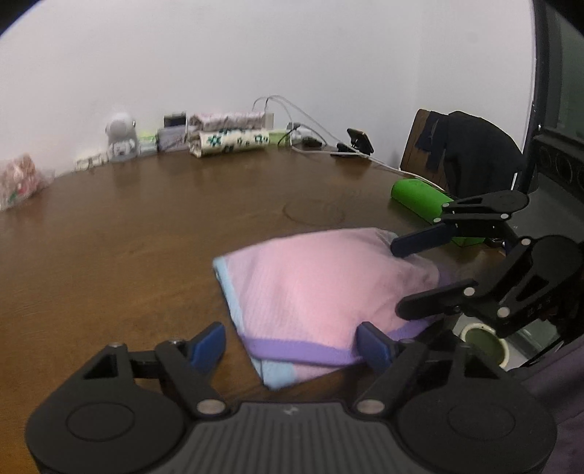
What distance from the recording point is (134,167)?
50.3cm

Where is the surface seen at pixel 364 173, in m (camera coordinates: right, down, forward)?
(0.144, -0.182, 0.514)

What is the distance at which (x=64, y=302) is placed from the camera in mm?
173

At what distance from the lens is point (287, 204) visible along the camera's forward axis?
351 mm

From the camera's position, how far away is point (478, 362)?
0.072m

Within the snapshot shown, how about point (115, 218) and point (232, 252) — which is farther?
point (115, 218)

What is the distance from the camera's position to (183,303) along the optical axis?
19.1 cm

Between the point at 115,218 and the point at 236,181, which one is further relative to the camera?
the point at 236,181

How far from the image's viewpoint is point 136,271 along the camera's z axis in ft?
0.710

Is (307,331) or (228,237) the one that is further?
(228,237)

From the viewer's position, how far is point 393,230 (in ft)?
1.017

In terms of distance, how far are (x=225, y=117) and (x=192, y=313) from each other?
1.640ft

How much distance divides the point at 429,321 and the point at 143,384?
0.201 metres

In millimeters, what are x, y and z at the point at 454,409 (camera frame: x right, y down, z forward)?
(39, 35, 50)

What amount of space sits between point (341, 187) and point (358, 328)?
324 mm

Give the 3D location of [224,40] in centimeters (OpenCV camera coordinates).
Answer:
(-20.1, -65.7, 57.9)

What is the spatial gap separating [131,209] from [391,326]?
1.134 feet

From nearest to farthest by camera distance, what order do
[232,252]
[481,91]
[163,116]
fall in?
[232,252] → [163,116] → [481,91]

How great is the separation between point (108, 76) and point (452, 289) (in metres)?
0.850

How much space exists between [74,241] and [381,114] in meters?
1.195

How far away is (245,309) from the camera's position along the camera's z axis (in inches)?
6.43

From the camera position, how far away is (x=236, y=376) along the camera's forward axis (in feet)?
0.479

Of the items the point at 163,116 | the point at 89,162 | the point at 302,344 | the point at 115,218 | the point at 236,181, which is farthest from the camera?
the point at 163,116
